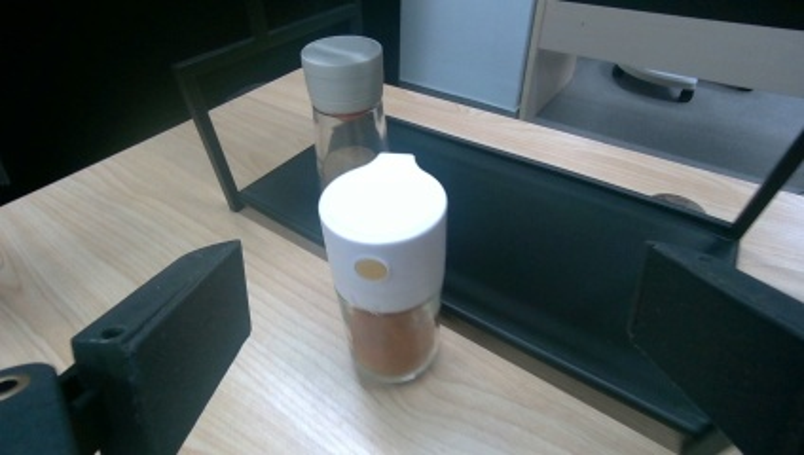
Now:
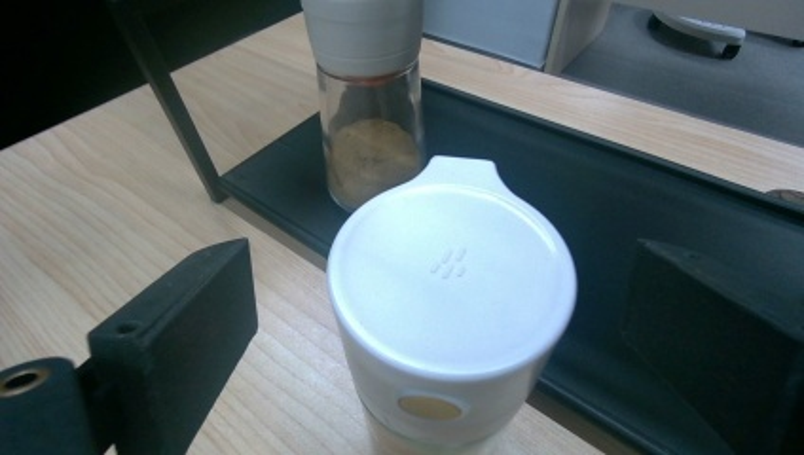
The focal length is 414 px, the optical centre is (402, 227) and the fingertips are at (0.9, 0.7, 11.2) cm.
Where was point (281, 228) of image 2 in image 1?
[285, 226]
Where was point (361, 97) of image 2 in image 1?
[343, 129]
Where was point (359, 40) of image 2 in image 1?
[340, 89]
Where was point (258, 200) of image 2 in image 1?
[269, 206]
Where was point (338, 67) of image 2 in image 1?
[326, 107]
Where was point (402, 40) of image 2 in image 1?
[370, 89]
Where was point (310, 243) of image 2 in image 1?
[307, 235]
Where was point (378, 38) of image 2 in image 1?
[353, 88]
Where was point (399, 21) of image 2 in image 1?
[366, 77]
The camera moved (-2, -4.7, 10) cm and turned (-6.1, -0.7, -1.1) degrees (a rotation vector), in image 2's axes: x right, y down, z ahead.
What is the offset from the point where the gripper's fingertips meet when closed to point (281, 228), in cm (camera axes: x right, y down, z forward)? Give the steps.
In image 1: (285, 226)
Lens distortion: small
With the camera's turn undone = (285, 226) rotated by (6.1, 0.7, 1.1) degrees = (290, 180)
Shift in y = 180 - 228 = -48 px
Pixels from centre = 180 - 227 = -47 px
Depth = (focal length × move down - pixels from centre × move ahead) / shift = (414 × (-4.7) - (-47) × 10) / (-48) = (-1945.8 - (-470)) / (-48) = -1475.8 / (-48) = 30.7 cm
Right of the camera = (x - centre x) × depth / focal length = (281 - 402) × 30.7 / 414 = -9.0 cm
Down from the camera = (y - centre y) × depth / focal length = (228 - 227) × 30.7 / 414 = 0.1 cm
Offset = (right, down, depth) - fingertips = (-9.0, 0.1, 30.7) - (0.9, 0.7, 11.2) = (-9.9, -0.6, 19.5) cm
If I closed now, would that point be between the fingertips? no
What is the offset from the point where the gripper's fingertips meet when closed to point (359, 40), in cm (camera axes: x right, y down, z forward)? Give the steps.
In image 1: (340, 89)
Lens distortion: small
With the camera's turn undone = (340, 89) rotated by (6.1, 0.7, 1.1) degrees = (346, 37)
Shift in x = 346 - 359 = -13 px
Pixels from centre = 346 - 402 = -56 px
Depth = (focal length × move right - pixels from centre × move ahead) / shift = (414 × (-2) - (-56) × 10) / (-13) = (-828 - (-560)) / (-13) = -268 / (-13) = 20.6 cm
Right of the camera = (x - centre x) × depth / focal length = (359 - 402) × 20.6 / 414 = -2.1 cm
Down from the camera = (y - centre y) × depth / focal length = (40 - 227) × 20.6 / 414 = -9.3 cm
Offset = (right, down, depth) - fingertips = (-2.1, -9.3, 20.6) - (0.9, 0.7, 11.2) = (-3.0, -10.0, 9.4) cm
If I closed now, would that point be between the fingertips? no
